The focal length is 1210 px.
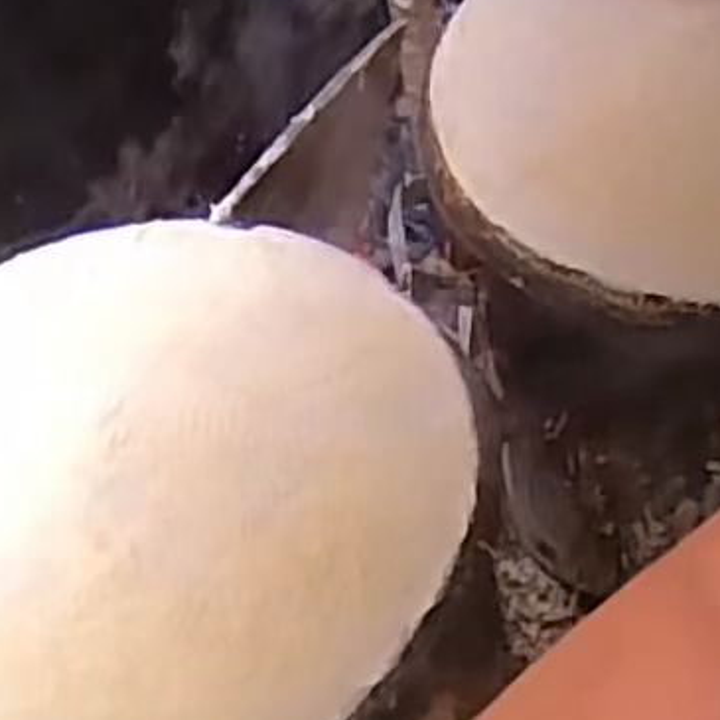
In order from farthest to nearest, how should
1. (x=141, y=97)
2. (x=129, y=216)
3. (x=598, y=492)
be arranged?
1. (x=141, y=97)
2. (x=598, y=492)
3. (x=129, y=216)

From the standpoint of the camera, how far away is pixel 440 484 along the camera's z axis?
629 millimetres

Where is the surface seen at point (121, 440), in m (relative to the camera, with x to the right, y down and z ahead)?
(-0.127, 0.045, 0.685)

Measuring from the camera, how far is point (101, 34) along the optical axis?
1.55m

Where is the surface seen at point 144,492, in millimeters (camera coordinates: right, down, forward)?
(-111, 70, 660)

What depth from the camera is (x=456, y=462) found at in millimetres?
634

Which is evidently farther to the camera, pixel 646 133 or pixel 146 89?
pixel 146 89

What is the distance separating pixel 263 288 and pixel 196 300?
3.9cm

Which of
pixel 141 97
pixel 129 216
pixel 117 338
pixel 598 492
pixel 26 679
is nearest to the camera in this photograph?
pixel 26 679

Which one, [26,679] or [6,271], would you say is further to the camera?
[6,271]

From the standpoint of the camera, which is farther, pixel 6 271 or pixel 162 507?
pixel 6 271

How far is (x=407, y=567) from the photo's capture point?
606 mm

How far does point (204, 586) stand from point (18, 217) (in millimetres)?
984

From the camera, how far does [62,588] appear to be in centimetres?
63.4

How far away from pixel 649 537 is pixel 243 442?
39.1 centimetres

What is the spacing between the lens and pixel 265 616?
1.981 ft

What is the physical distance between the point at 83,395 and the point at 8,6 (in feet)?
2.73

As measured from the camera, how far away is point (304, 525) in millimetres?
631

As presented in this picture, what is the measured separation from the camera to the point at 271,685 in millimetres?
582

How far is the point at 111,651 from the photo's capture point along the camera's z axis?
60.5cm

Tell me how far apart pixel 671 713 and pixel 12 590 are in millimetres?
369

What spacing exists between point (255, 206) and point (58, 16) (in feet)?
2.35

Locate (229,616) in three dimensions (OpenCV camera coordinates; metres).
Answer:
(-0.062, 0.126, 0.605)
